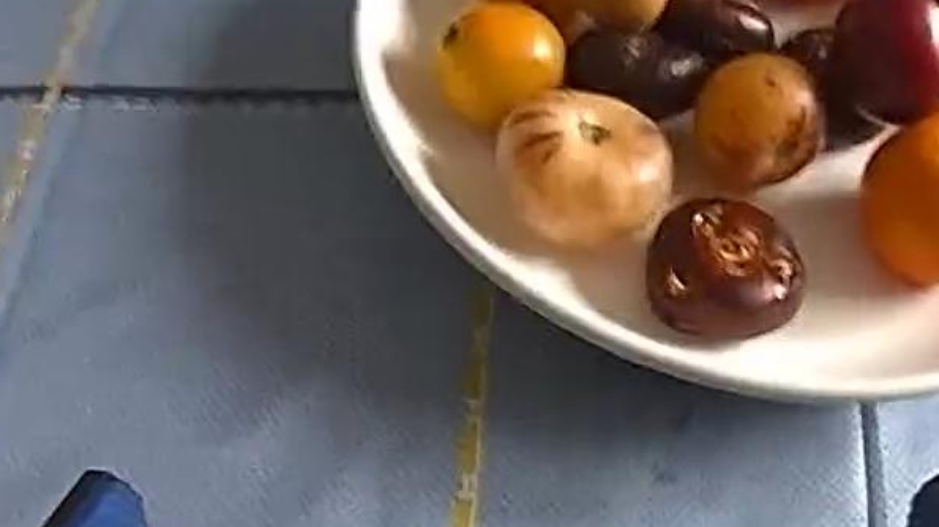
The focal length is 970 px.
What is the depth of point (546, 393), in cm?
25.3
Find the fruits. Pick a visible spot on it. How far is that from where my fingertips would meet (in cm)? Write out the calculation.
Where the fingertips would meet: pixel (522, 471), depth ≈ 13.1 cm
Fruits: pixel (759, 74), depth ≈ 25.5 cm
Forward = object depth − fingertip depth = 25.5 − 13.1 = 12.4 cm
Right of the fingertips ≈ 6.4 cm
Down from the fingertips ≈ -7.4 cm
Distance = √(forward² + right² + down²) = √(12.4² + 6.4² + (-7.4)²) = 15.8 cm
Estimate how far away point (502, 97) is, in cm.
26.7
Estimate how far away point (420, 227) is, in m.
0.282
